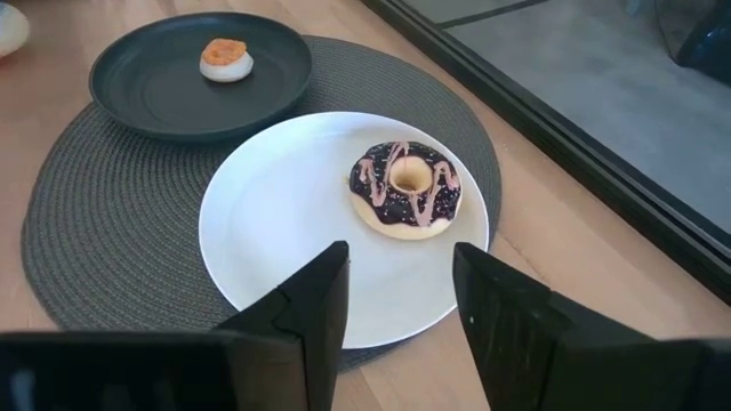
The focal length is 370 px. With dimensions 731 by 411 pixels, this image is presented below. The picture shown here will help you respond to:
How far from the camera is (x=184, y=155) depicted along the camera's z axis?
0.300 metres

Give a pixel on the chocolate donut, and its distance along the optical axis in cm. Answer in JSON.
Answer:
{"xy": [404, 187], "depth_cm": 26.9}

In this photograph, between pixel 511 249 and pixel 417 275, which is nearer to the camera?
pixel 417 275

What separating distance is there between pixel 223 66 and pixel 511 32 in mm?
1912

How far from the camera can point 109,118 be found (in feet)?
1.055

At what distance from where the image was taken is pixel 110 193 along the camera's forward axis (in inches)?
10.80

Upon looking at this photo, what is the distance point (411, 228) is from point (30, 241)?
10.05 inches

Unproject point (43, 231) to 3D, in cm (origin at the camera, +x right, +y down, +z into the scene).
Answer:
(-22.0, 1.7, 25.2)

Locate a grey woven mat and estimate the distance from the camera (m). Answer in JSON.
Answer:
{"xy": [79, 239], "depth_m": 0.250}

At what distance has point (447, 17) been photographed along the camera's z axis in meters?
1.929

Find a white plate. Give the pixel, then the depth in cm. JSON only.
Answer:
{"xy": [274, 228], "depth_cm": 25.6}

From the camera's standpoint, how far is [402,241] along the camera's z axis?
254 millimetres

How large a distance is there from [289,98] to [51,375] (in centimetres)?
32.1

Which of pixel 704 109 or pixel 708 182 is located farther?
pixel 704 109

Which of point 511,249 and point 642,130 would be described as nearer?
point 511,249

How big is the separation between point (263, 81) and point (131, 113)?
0.378 ft

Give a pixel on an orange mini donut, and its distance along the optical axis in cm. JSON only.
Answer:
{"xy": [224, 59], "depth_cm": 33.9}

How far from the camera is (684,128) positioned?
1.461 m

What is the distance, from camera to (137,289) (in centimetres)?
23.0

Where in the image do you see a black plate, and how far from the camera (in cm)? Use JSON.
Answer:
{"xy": [150, 85], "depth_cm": 33.6}

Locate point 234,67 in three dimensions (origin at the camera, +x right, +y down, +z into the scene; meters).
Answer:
(-0.120, -0.128, 0.341)

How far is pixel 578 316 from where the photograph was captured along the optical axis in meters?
0.065
